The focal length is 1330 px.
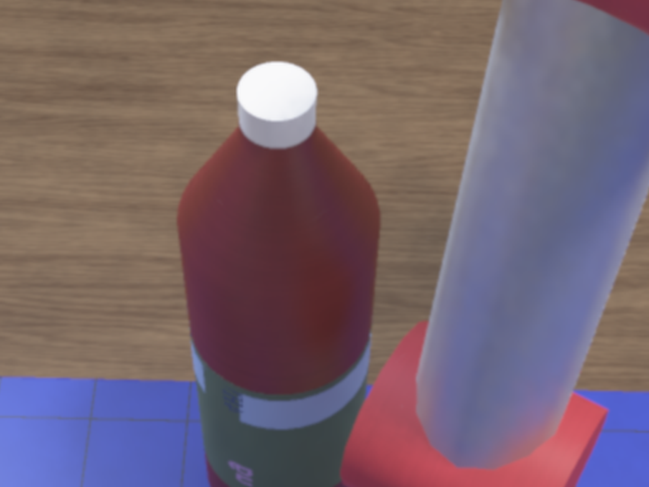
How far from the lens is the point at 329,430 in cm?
65.5

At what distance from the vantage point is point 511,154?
0.406 m

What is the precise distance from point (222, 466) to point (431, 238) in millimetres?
1215

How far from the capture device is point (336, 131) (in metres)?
2.005

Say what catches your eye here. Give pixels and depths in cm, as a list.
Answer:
- bottle (279,306): 55.4 cm

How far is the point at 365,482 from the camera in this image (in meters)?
0.542

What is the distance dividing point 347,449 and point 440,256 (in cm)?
134.5

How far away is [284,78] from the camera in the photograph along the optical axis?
0.518 metres

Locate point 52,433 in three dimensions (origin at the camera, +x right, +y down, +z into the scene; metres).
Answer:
(-0.158, 0.110, 0.773)

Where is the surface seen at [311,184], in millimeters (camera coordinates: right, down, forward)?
(-5, -24, 533)

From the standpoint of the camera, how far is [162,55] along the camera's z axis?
2091 millimetres

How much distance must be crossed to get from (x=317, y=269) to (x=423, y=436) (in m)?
0.082

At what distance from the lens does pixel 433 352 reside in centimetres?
49.5

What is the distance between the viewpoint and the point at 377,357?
176.9cm
